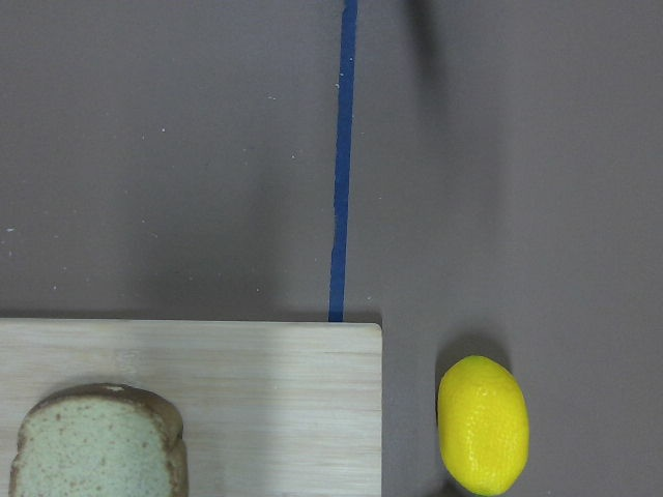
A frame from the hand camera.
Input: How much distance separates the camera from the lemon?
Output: 28.3 cm.
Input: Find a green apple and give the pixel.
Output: This image doesn't seem to have a green apple in it.
